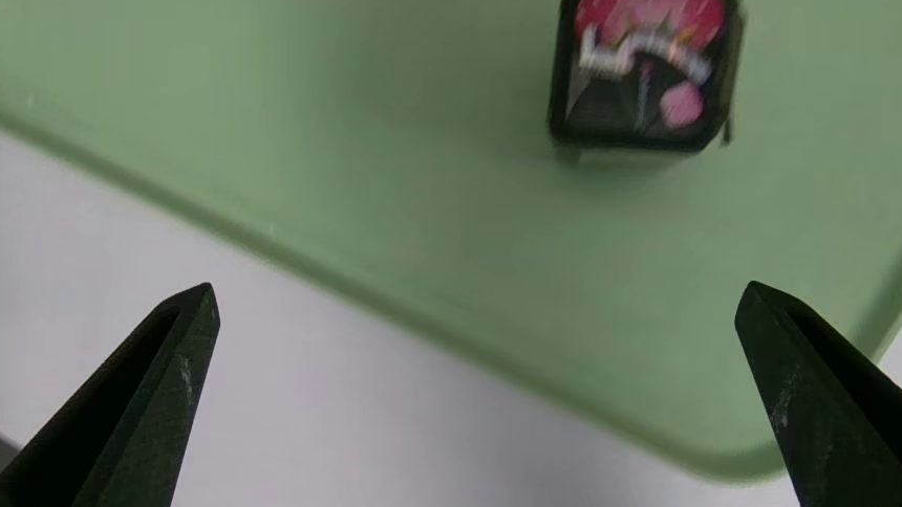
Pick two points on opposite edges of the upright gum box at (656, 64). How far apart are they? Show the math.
Physical span ≈ 4.3 cm
Opposite edges: (553, 62), (737, 67)
Span in the image = √((737 - 553)² + (67 - 62)²) = 184 px
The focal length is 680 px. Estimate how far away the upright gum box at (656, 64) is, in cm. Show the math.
Depth = focal length · physical span / span in the image = 680 · 4.3 / 184 = 15.9 cm
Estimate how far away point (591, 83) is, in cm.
16.7
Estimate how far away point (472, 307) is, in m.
0.264
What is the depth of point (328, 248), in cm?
27.3
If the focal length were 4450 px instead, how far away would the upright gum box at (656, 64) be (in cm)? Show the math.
Depth = focal length · physical span / span in the image = 4450 · 4.3 / 184 = 104.0 cm
